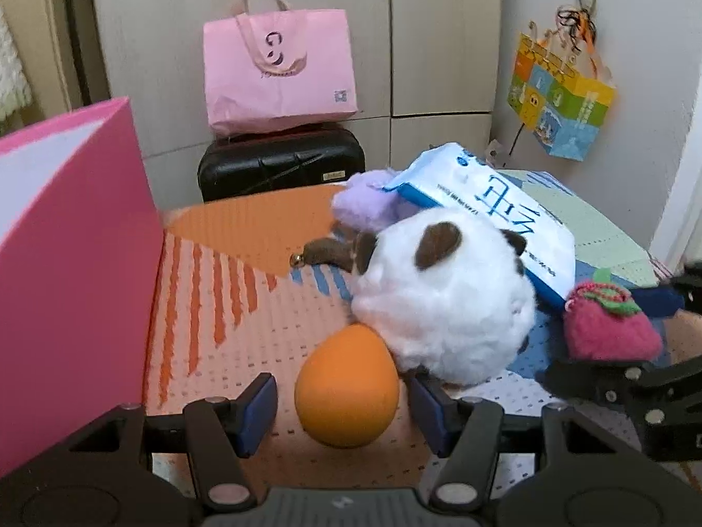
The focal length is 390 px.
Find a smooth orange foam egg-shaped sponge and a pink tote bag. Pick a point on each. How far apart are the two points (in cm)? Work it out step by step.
Smooth orange foam egg-shaped sponge: at (348, 382), depth ≈ 13.3 cm
Pink tote bag: at (278, 69), depth ≈ 70.7 cm
Offset in the image plane ≈ 50.8 cm
Depth offset = 70.7 − 13.3 = 57.4 cm
Straight-line distance = √(offset in the image plane² + depth offset²) = √(50.8² + 57.4²) = 76.7 cm
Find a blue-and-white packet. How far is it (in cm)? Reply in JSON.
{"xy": [446, 177], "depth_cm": 20.6}
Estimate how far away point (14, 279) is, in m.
0.076
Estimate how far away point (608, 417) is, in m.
0.146
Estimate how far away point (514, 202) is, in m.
0.217
